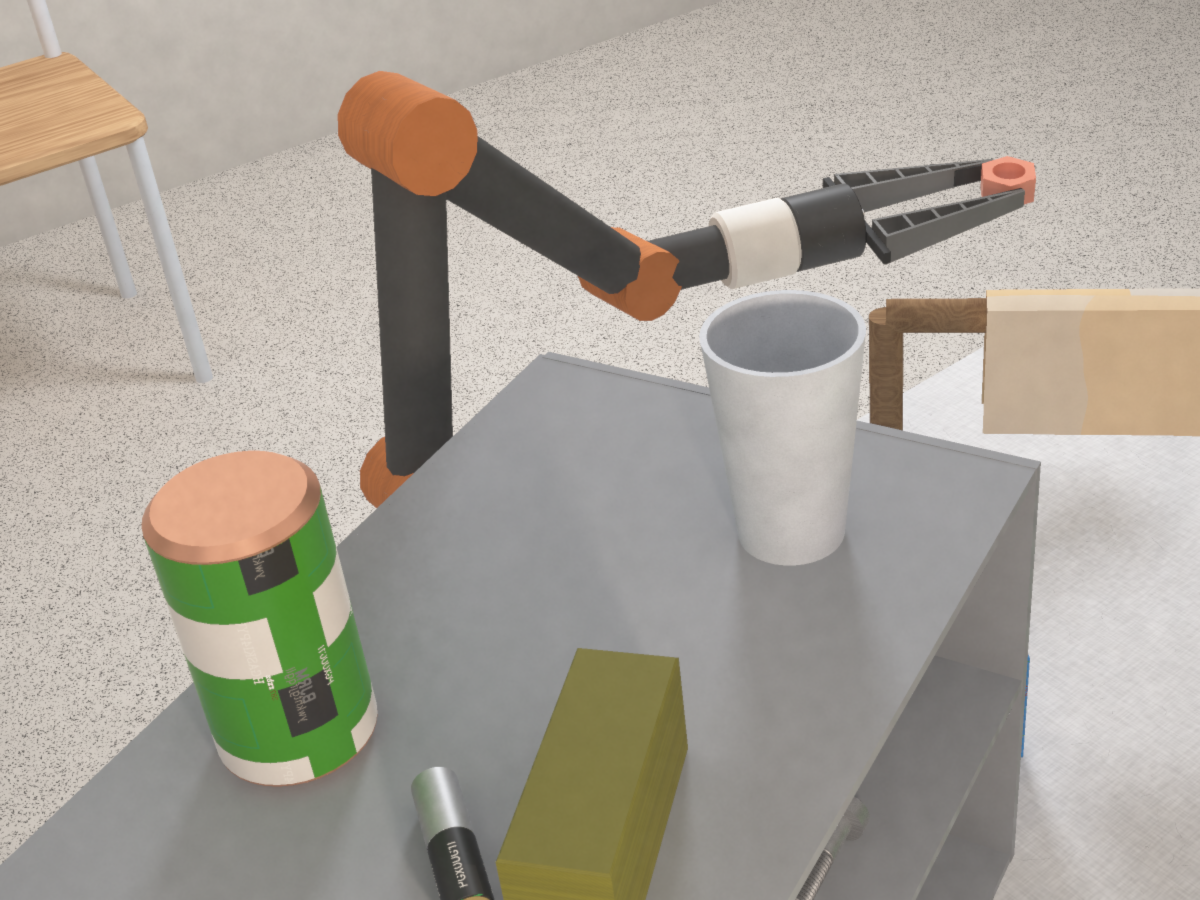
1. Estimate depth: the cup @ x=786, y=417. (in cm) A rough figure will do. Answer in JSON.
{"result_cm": 65}
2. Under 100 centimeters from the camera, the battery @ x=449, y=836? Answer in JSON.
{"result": true}
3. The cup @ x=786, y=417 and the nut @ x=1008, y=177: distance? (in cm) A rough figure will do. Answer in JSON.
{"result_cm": 65}
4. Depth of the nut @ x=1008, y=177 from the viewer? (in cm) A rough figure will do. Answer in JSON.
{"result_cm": 122}
